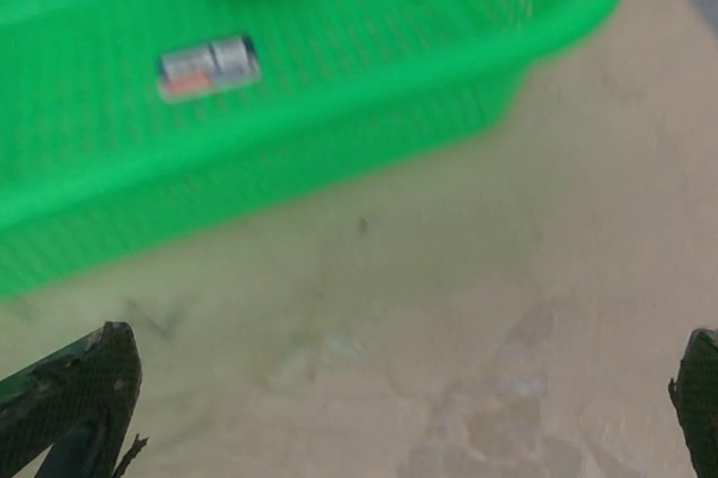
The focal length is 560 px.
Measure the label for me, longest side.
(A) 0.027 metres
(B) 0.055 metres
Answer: B
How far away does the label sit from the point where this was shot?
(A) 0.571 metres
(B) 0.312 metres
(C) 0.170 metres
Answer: B
